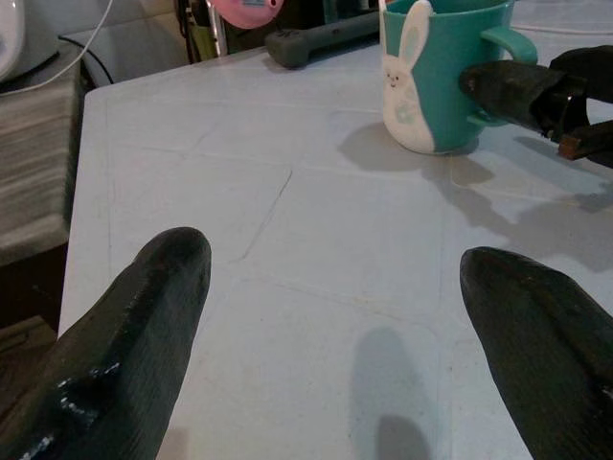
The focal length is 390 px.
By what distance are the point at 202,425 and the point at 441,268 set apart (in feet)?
0.424

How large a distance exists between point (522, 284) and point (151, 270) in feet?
0.238

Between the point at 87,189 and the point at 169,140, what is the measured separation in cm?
8.8

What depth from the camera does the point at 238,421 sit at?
0.482ft

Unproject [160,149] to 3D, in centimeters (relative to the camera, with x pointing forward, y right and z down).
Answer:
(34.9, -13.5, -7.1)

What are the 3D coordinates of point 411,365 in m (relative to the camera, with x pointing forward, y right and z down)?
(0.156, 0.041, 0.056)

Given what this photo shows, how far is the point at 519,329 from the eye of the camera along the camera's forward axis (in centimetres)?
7.6

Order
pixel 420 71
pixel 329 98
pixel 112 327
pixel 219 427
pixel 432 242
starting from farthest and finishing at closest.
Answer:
pixel 329 98, pixel 420 71, pixel 432 242, pixel 219 427, pixel 112 327

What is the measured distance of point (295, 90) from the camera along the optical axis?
0.420 meters

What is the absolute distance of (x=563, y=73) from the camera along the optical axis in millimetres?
174

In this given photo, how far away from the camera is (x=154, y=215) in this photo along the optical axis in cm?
26.5

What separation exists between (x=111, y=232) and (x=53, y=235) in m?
0.051

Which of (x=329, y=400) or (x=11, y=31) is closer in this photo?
(x=329, y=400)

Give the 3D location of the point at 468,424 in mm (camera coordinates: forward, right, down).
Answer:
(136, 56, 69)

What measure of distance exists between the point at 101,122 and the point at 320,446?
1.377 feet

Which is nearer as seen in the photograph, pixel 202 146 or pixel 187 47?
pixel 202 146

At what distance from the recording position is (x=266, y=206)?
0.843 feet

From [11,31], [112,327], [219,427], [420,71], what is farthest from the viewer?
[11,31]

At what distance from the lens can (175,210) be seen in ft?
0.874

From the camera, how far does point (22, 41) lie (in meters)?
0.525

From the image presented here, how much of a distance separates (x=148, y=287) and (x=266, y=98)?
0.375 meters

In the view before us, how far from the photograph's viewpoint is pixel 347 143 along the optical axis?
311mm
